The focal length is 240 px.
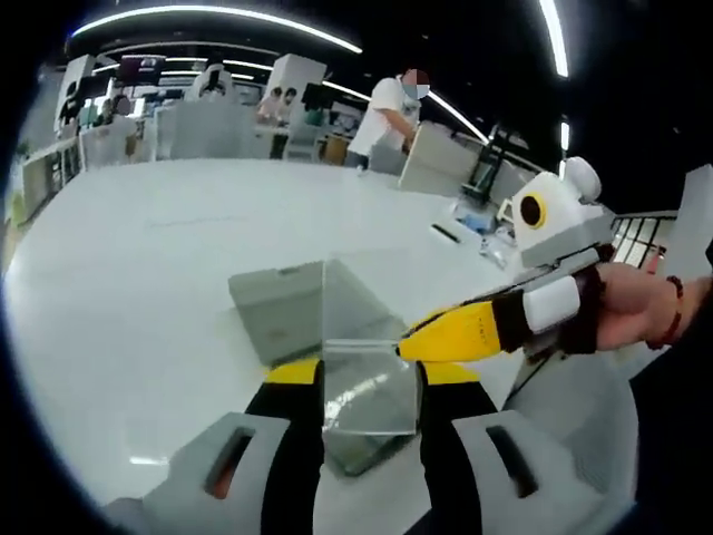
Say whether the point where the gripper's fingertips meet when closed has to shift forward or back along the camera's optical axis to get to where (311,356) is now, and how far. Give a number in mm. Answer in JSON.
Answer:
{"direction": "forward", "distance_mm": 82}

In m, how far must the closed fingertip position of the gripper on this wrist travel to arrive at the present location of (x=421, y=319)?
0.255

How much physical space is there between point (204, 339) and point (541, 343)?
301 mm

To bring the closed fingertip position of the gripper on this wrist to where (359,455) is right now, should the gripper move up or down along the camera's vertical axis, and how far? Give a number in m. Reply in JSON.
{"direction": "down", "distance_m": 0.128}

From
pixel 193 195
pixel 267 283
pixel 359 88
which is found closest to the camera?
pixel 267 283

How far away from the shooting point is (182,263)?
0.929 ft

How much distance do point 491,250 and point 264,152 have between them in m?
2.773

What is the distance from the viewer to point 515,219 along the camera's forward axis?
16.8cm

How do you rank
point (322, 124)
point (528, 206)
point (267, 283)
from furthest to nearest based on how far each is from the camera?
point (322, 124), point (267, 283), point (528, 206)

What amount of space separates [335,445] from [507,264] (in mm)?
782

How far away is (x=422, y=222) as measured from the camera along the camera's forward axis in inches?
31.45

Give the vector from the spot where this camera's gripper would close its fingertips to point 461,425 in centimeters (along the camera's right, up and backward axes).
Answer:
(3.1, 0.2, 7.1)

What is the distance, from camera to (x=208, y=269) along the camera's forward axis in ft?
0.979

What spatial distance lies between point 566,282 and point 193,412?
29.1 cm

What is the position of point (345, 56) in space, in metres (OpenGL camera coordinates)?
(-0.445, 4.328, -3.652)

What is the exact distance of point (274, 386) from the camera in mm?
78

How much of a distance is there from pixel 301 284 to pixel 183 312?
0.162 metres

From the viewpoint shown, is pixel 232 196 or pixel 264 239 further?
pixel 232 196

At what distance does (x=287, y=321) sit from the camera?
0.779 feet

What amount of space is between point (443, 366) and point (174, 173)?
0.890 m

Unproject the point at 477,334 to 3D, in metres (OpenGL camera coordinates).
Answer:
(0.051, -0.035, -0.097)

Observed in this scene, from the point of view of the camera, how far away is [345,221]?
0.601 meters

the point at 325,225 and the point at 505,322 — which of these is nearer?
the point at 505,322

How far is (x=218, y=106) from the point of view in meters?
0.777

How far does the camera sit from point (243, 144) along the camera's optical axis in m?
1.013

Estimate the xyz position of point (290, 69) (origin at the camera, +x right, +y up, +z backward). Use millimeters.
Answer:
(-1614, 3995, -3601)
